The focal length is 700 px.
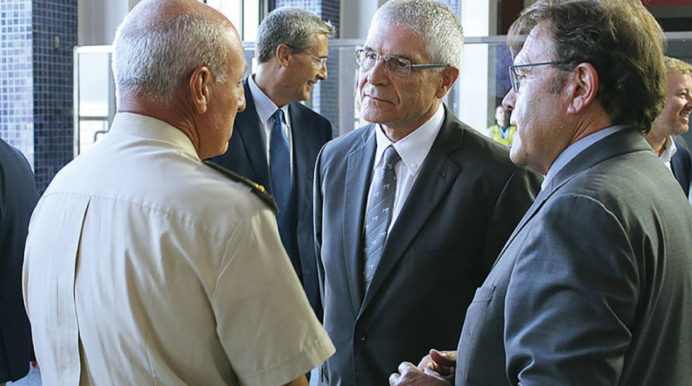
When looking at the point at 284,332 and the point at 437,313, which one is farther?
the point at 437,313

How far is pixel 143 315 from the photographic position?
1.18 metres

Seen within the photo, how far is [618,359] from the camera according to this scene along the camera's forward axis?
1144 millimetres

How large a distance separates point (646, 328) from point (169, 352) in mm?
823

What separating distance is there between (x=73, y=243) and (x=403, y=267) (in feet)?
2.99

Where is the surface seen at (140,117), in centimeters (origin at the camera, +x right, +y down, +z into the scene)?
(-38, -14, 129)

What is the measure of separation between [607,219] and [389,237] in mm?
807

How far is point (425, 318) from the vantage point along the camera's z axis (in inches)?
74.1

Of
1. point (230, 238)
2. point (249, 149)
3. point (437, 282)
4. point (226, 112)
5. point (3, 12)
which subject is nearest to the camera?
point (230, 238)

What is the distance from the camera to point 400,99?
6.60 ft

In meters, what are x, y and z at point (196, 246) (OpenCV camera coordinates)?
(-0.25, 0.09, 1.15)

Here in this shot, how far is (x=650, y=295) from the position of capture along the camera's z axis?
1.19m

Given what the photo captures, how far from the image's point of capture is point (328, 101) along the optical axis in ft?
13.6

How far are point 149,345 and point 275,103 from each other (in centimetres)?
214

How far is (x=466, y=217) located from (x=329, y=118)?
241 centimetres

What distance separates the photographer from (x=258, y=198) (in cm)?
122

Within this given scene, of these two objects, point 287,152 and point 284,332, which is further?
point 287,152

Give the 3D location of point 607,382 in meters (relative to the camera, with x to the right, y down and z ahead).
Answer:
(0.42, 0.31, 1.13)

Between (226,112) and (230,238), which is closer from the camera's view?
(230,238)

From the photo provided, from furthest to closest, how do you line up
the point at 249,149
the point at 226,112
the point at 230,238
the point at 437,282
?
the point at 249,149 > the point at 437,282 > the point at 226,112 > the point at 230,238

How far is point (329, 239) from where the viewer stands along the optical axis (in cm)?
210

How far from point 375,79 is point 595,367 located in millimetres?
1140

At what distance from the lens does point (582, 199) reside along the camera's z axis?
3.88 feet
